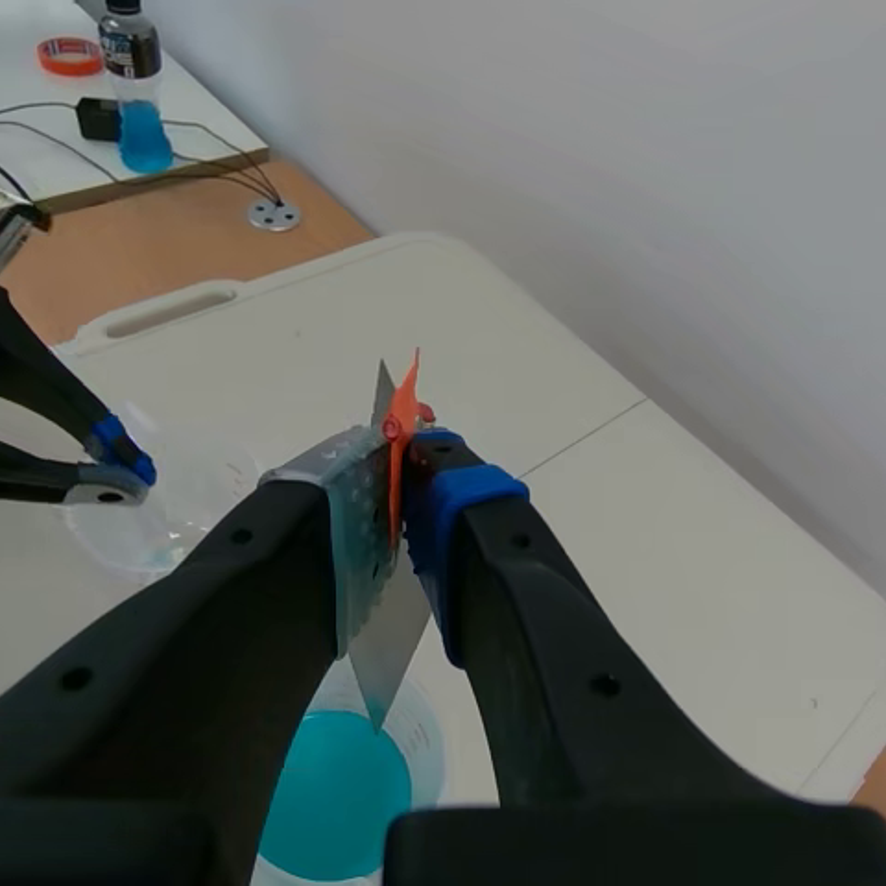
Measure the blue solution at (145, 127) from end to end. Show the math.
Actual size ≈ 9.0 cm
Opposite edges: (145, 102), (145, 172)
Size in pixels = 172 - 102 = 70 px
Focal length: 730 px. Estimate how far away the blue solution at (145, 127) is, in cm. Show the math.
Distance = focal length × actual size / size in pixels = 730 × 9.0 / 70 = 93.9 cm
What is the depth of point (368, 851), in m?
0.331
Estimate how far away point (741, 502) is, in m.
0.538
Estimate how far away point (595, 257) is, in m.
0.746
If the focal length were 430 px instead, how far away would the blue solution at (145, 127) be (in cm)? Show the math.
Distance = focal length × actual size / size in pixels = 430 × 9.0 / 70 = 55.3 cm
